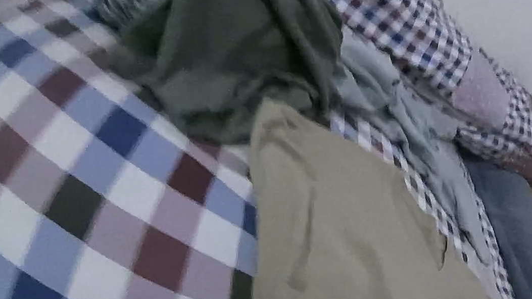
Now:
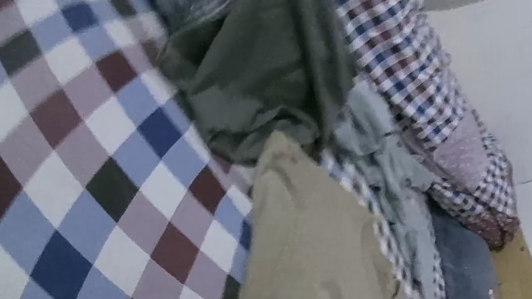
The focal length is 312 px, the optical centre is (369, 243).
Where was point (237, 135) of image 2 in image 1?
[220, 114]
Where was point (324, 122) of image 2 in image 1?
[319, 80]
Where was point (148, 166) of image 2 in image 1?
[114, 171]
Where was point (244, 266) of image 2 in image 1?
[253, 255]
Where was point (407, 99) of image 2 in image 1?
[410, 49]
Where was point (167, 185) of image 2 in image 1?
[140, 186]
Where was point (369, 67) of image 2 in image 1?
[360, 27]
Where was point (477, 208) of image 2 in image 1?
[509, 146]
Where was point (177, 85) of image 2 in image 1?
[138, 83]
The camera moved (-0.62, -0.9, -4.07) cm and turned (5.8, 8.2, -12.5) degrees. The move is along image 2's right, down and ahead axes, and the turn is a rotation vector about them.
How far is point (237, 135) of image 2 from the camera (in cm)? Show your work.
In image 1: (220, 114)
Lens distortion: too large to triangulate
Estimated depth ≈ 22.6 cm
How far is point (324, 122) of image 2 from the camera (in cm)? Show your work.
In image 1: (319, 80)
Lens distortion: too large to triangulate
Estimated depth ≈ 30.9 cm
